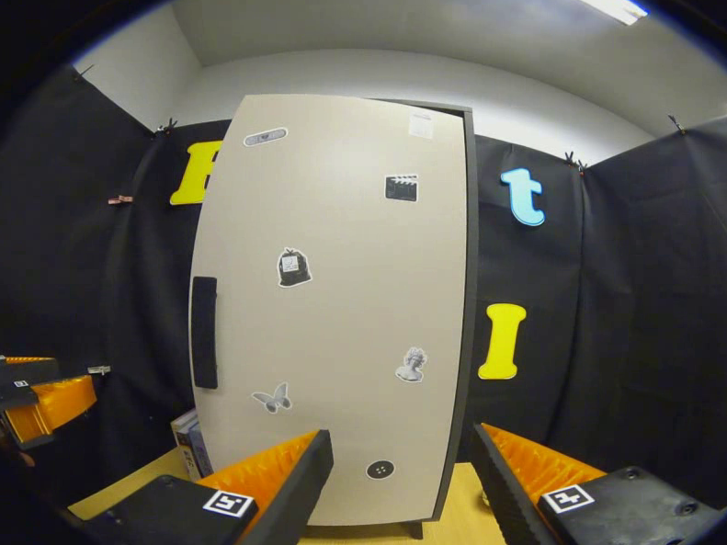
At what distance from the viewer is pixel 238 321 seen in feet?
1.04

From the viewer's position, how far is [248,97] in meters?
0.35

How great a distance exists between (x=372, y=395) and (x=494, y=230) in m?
0.87

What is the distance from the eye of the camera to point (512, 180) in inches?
39.37

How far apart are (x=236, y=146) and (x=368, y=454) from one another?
1.628 ft

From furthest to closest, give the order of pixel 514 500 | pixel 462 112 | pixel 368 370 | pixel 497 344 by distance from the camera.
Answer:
pixel 497 344 → pixel 462 112 → pixel 368 370 → pixel 514 500

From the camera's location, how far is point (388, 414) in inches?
13.05

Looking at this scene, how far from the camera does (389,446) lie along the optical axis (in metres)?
0.33

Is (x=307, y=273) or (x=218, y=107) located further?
(x=218, y=107)

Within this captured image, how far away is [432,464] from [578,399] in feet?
2.91

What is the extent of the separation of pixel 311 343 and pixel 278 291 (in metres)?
0.08

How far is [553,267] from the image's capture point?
969 mm

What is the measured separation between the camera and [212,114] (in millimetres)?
953

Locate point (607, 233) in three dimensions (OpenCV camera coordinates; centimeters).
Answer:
(91.1, -19.6, 83.3)

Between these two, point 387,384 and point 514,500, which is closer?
point 514,500

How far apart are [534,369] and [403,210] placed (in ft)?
3.13

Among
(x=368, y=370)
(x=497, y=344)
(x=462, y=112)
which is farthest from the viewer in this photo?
(x=497, y=344)

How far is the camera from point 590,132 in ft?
3.63

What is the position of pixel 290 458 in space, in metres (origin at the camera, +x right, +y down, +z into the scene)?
(-0.037, 0.096, 0.109)

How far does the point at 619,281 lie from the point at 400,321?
36.63 inches

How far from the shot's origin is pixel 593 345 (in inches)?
32.05

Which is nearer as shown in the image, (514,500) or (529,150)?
(514,500)

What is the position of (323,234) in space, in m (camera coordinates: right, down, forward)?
(-0.048, -0.051, 0.345)
